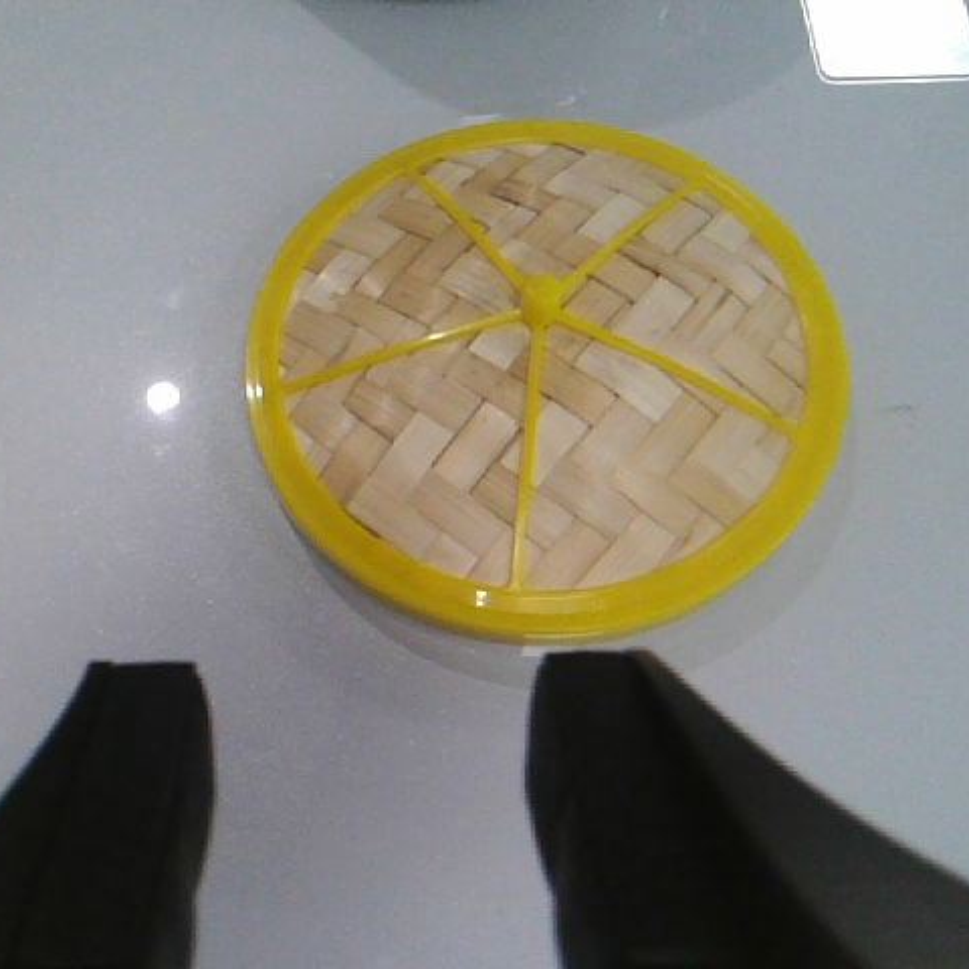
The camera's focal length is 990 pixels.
* **width of the lid seen at x=548, y=388 in scene:** 21.6 centimetres.
